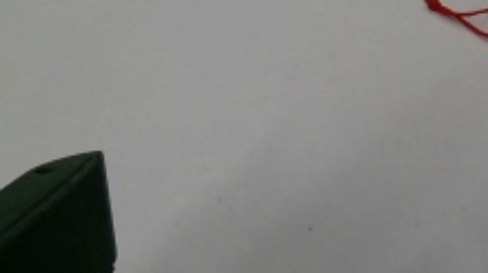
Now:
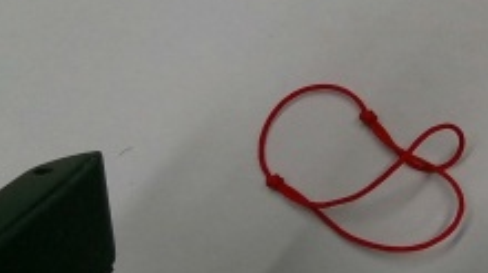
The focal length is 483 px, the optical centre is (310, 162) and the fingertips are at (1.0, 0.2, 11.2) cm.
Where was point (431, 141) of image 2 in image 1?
out of view
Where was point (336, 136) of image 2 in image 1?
out of view
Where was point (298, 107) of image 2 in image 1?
out of view
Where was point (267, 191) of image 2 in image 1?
[426, 11]
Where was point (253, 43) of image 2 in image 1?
out of view
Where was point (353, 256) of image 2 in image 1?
[486, 48]
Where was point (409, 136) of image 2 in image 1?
out of view
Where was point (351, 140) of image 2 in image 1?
out of view
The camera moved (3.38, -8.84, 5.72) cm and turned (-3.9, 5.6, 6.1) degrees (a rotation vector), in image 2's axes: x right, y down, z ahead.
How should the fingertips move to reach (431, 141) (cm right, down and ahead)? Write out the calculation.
In image 1: out of view, so can't triangulate
Estimated depth: about 13.9 cm
Right of the camera = (x - centre x) * depth / focal length = (431 - 310) * 13.9 / 483 = 3.5 cm
Down from the camera = (y - centre y) * depth / focal length = (141 - 162) * 13.9 / 483 = -0.6 cm
Offset = (right, down, depth) - fingertips = (3.5, -0.6, 13.9) - (1.0, 0.2, 11.2) = (2.5, -0.8, 2.7) cm
Between the fingers? no
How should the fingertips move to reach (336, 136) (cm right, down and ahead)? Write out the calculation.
In image 1: out of view, so can't triangulate
Estimated depth: about 14.4 cm
Right of the camera = (x - centre x) * depth / focal length = (336 - 310) * 14.4 / 483 = 0.8 cm
Down from the camera = (y - centre y) * depth / focal length = (136 - 162) * 14.4 / 483 = -0.8 cm
Offset = (right, down, depth) - fingertips = (0.8, -0.8, 14.4) - (1.0, 0.2, 11.2) = (-0.2, -1.0, 3.2) cm
Between the fingers? no
